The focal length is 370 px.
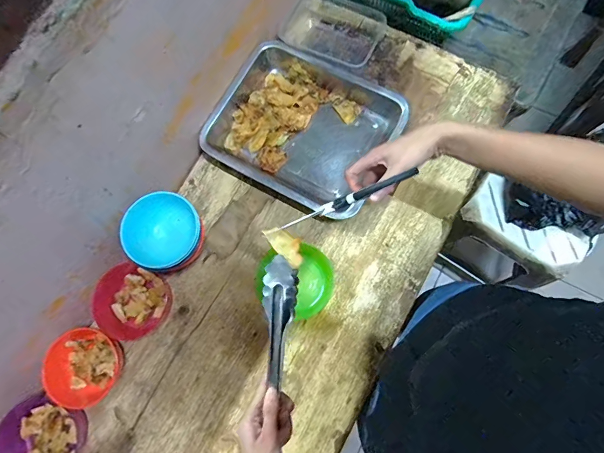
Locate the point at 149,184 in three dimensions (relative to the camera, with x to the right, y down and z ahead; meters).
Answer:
(-0.233, -0.065, 0.564)

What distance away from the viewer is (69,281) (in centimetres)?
52.0

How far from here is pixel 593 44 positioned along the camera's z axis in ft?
4.383

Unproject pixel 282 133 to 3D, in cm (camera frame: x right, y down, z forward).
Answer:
(-3.3, -16.3, 64.2)

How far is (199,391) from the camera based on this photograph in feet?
1.871

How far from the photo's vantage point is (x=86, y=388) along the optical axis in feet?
1.862

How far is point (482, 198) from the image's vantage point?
2.848ft

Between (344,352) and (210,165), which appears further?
(210,165)

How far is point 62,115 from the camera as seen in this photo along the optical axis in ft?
1.273

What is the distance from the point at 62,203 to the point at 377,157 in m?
0.383

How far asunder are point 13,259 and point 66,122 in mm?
168

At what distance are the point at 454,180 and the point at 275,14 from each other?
0.422m

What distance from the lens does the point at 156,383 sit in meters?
0.577

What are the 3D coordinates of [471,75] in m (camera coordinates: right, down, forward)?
(0.304, -0.271, 0.652)

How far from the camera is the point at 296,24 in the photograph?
2.251 ft

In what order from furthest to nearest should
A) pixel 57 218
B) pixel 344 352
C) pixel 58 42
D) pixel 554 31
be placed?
pixel 554 31 → pixel 344 352 → pixel 57 218 → pixel 58 42

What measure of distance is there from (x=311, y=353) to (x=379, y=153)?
32.1 centimetres

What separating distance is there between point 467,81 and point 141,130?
0.553 m

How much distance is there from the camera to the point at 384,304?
57.9 cm

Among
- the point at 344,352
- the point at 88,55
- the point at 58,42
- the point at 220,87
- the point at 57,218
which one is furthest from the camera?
the point at 220,87

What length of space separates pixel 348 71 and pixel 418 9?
17.3 cm

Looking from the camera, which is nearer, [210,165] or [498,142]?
[498,142]
